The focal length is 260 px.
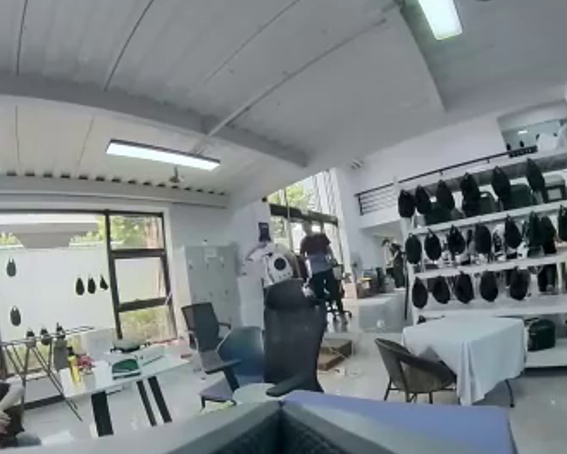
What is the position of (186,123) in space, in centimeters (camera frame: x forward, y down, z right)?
(245.8, -102.8, -92.8)

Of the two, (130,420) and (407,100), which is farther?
(407,100)

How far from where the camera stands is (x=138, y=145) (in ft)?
7.373

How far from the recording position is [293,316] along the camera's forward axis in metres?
1.440

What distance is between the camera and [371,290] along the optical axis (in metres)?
6.211

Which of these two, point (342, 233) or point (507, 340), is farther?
point (342, 233)

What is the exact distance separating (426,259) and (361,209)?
4360mm

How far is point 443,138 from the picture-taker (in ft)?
22.778

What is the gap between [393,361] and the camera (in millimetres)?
1362

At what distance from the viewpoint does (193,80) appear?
6.915ft

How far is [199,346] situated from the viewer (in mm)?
3175

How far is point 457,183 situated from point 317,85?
5.155 feet

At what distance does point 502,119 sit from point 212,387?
993.7 cm

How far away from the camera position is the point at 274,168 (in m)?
4.075

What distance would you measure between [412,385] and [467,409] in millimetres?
1079

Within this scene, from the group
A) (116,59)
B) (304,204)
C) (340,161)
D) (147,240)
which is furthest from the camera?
(304,204)

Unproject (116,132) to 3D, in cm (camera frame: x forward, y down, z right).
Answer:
(250.6, -106.3, -175.0)
